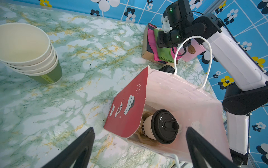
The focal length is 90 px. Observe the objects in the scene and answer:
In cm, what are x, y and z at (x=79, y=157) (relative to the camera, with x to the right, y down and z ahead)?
(-4.9, 6.0, 7.6)

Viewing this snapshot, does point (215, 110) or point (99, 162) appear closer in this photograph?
point (215, 110)

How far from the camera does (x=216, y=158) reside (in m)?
0.060

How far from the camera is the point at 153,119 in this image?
0.906 ft

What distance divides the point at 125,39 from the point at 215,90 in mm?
757

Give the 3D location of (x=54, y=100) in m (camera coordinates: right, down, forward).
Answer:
(-0.271, 0.066, 0.298)

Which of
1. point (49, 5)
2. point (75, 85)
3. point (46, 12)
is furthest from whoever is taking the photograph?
point (49, 5)

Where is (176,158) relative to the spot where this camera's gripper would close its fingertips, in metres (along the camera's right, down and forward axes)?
(0.046, 0.040, 0.020)

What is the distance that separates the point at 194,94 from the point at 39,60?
1.161 feet

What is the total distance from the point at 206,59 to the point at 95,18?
833 millimetres

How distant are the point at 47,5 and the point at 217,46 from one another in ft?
2.235

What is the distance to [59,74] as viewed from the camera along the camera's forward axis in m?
0.296

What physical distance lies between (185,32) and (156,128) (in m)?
0.292

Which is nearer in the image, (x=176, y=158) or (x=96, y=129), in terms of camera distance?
(x=176, y=158)

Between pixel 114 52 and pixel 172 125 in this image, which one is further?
pixel 114 52

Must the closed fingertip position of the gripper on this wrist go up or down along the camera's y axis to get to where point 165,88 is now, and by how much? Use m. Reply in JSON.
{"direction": "up", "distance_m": 0.026}

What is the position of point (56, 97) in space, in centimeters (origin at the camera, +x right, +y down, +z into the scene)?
(-26.9, 6.0, 30.2)

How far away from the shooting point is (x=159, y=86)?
0.232m

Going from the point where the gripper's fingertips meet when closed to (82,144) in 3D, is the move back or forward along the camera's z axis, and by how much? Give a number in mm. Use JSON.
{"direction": "back", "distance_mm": 18}

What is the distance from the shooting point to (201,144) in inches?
2.85

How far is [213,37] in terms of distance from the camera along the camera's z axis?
10.44 inches

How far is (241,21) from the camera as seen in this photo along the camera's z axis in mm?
579

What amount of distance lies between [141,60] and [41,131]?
1.434 feet

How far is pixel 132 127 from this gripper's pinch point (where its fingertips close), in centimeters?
3.0

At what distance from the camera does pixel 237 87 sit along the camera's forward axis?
0.287m

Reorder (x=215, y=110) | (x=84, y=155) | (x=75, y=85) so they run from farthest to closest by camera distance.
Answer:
(x=75, y=85), (x=215, y=110), (x=84, y=155)

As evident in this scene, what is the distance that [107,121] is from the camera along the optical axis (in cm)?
28.7
